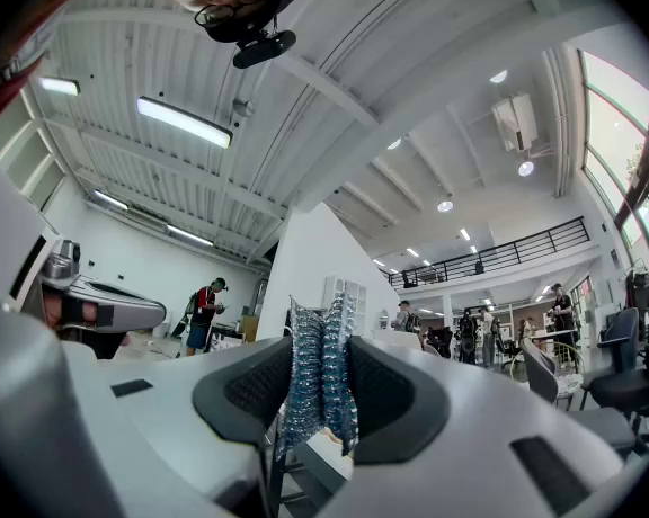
I want to know how far the spot at pixel (x=311, y=383) is from the camera. A rough figure will do. -> Around 8 cm
Based on this photo, what's the distance between the spot at pixel (x=311, y=383) and the spot at pixel (x=228, y=163)? A rough figure will do. -> Around 237 cm
What is the Euclidean distance between the spot at pixel (x=310, y=184) and the spot at pixel (x=257, y=149)? A rough figure will do. -> Around 77 cm
Give the depth of the spot at pixel (x=257, y=149) relative to the camera. A rough figure will do. -> Around 172 cm
How far from the spot at pixel (x=454, y=232) is the spot at pixel (x=268, y=176)? A rough figure will do. -> Around 607 cm
Looking at this photo, what's the depth of the spot at pixel (x=454, y=232)? A rough figure will do. -> Around 506 cm
Please compare the spot at pixel (x=228, y=163) and the spot at pixel (x=268, y=176) and say which is nearer to the camera. -> The spot at pixel (x=228, y=163)
Depth reading at the spot at pixel (x=418, y=224)? A rough figure will do. -> Around 628 cm
